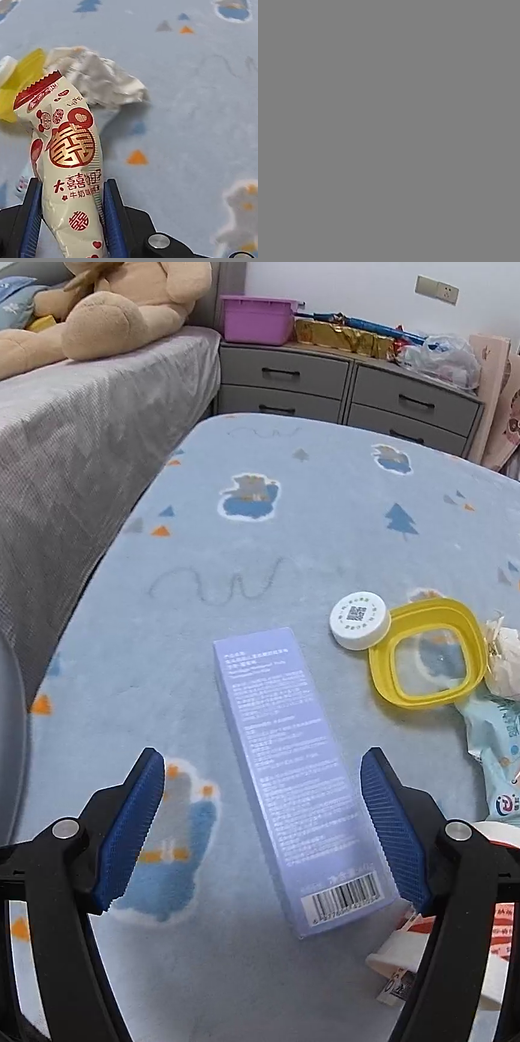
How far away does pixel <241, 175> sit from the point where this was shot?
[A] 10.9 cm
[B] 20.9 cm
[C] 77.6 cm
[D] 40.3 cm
B

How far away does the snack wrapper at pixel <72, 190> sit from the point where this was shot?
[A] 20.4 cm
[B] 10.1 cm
B

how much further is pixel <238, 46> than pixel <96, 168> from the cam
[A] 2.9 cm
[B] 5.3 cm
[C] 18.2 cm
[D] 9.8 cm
C

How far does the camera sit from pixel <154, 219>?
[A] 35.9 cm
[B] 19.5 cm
B

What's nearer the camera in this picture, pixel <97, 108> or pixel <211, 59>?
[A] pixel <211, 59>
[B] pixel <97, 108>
B

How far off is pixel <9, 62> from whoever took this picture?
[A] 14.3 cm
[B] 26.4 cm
B

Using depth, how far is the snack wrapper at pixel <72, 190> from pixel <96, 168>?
1.5 cm.

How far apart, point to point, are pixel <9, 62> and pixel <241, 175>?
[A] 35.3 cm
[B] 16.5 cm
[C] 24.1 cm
C

